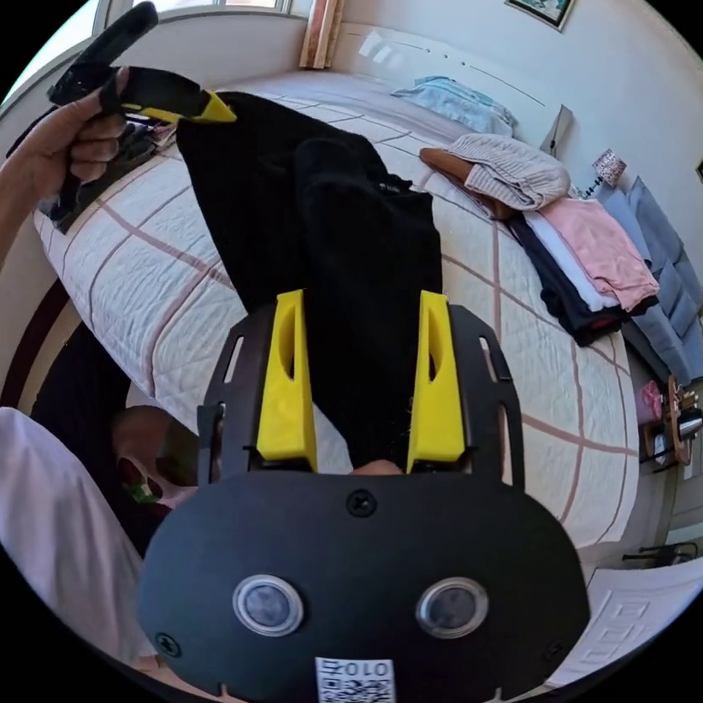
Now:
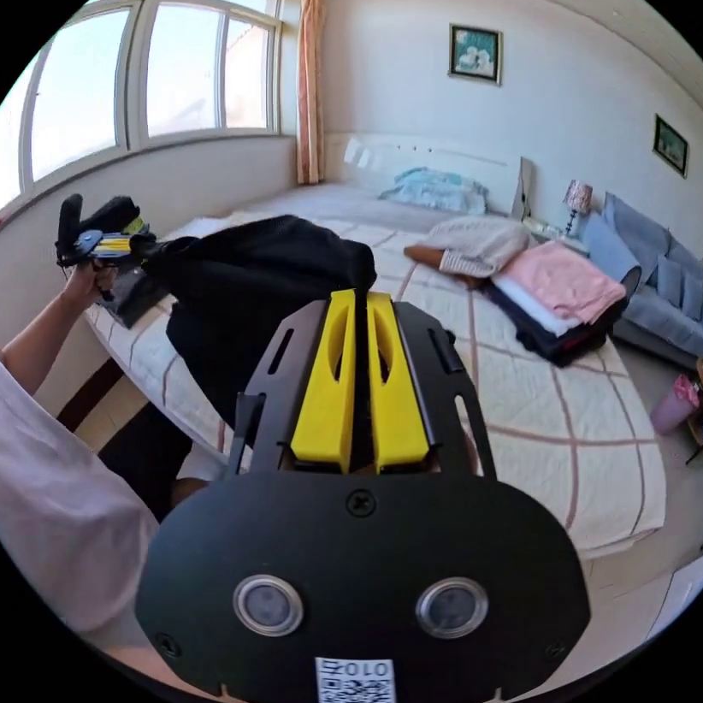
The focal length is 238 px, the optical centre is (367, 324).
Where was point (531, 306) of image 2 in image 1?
[569, 265]
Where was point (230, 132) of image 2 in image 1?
[228, 8]
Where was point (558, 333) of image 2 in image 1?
[593, 308]
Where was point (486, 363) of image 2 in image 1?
[510, 320]
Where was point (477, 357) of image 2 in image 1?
[500, 309]
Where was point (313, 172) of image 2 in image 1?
[319, 58]
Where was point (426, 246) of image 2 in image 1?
[451, 154]
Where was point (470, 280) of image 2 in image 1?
[499, 208]
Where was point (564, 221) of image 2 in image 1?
[587, 184]
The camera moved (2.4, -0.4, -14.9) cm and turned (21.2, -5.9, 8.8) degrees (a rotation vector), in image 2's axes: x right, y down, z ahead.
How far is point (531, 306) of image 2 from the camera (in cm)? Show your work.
Match in image 1: (569, 265)
Lens distortion: too large to triangulate
Estimated depth ≈ 50.2 cm
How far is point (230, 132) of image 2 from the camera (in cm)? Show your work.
Match in image 1: (228, 8)
Lens distortion: too large to triangulate
Estimated depth ≈ 131.5 cm
